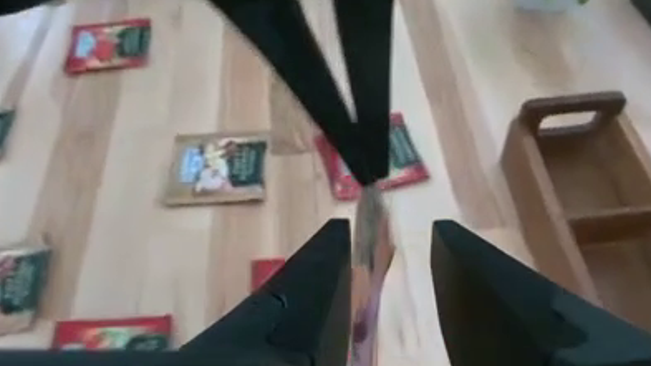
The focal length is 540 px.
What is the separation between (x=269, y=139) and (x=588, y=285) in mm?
251

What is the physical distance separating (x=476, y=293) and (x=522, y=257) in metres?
0.299

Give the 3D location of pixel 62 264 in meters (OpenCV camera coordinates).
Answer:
(-0.180, 0.055, 0.375)

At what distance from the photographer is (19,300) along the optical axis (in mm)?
359

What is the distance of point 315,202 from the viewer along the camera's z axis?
0.393 meters

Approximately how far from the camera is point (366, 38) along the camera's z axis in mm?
123

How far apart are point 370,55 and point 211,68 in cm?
38.4

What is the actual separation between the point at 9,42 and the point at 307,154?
0.334 metres

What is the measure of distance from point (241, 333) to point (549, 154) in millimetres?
376

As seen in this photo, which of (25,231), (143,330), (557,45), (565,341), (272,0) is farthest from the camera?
(557,45)

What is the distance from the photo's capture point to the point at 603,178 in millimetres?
380

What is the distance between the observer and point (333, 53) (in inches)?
19.14

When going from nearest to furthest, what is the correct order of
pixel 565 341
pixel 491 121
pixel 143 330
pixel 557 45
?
pixel 565 341, pixel 143 330, pixel 491 121, pixel 557 45

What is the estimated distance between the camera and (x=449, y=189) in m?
0.392

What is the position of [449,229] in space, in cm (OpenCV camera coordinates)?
(2.3, 0.9, 10.1)

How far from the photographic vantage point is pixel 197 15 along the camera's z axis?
532 millimetres

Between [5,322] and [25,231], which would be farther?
[25,231]

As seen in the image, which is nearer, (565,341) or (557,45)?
(565,341)

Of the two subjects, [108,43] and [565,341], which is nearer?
[565,341]

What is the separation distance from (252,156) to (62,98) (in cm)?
19.0

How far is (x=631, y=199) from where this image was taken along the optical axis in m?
0.354

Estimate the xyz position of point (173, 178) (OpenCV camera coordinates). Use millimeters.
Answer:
(-115, -4, 411)

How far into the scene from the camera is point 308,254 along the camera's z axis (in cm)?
8.8
